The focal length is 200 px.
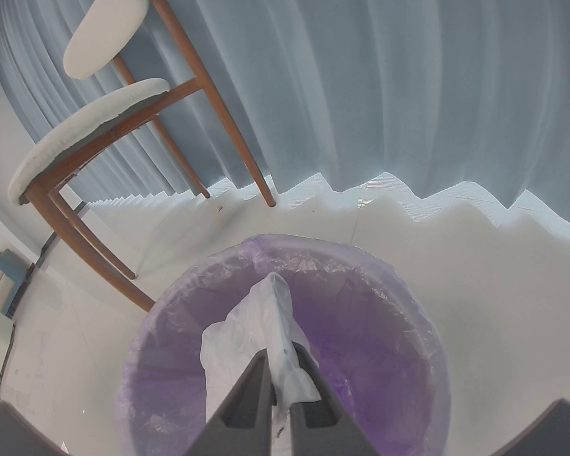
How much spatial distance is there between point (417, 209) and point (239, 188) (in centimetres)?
60.8

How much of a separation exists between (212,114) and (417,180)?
572 mm

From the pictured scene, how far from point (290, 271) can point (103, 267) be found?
0.329 m

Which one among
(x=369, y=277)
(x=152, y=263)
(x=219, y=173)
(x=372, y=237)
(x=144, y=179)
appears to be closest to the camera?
(x=369, y=277)

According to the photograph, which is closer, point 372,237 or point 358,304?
point 358,304

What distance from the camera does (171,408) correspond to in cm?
12.1

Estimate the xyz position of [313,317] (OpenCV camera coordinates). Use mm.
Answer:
(25, 75, 161)

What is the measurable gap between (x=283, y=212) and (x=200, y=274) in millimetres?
435

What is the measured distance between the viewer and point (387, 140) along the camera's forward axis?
442mm

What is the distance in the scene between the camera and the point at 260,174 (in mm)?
555

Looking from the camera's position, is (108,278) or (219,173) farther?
(219,173)

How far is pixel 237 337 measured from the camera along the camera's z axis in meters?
0.106

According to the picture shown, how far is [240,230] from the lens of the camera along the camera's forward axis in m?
0.591

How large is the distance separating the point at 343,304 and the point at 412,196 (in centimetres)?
47.3

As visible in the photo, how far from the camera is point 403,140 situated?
39.3cm

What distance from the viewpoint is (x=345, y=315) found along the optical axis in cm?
14.2

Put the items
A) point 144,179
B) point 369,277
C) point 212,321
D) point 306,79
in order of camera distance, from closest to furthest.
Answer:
point 369,277 → point 212,321 → point 306,79 → point 144,179

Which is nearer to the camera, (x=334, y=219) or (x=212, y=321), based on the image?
(x=212, y=321)

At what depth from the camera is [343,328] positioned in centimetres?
15.0

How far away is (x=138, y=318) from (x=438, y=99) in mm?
872

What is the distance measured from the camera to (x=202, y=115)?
544 millimetres

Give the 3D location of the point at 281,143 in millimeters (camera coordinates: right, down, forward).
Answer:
(-8, -221, 511)

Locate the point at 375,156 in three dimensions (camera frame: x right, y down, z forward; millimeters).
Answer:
(225, -181, 470)
